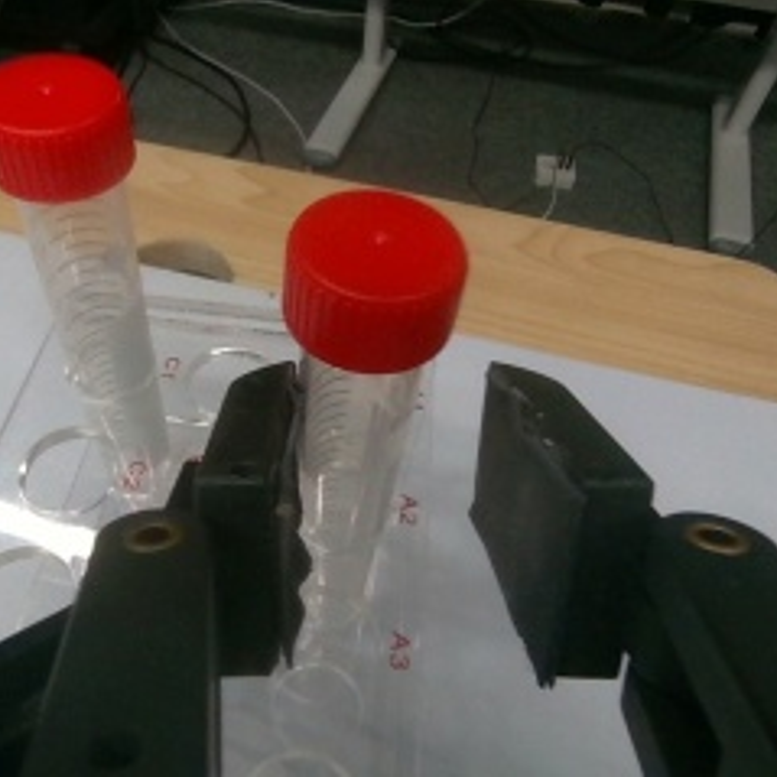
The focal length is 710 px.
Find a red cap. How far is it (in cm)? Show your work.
Position in the image: (375, 248)
Edge pixels: (284, 282), (463, 282)
Apparent span = 463 - 284 = 179 px
True span: about 2.0 cm
Distance from the camera = focal length * true span / apparent span = 710 * 2.0 / 179 = 7.9 cm
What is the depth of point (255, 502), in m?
0.072
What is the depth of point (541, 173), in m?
1.326
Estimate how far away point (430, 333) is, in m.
0.079
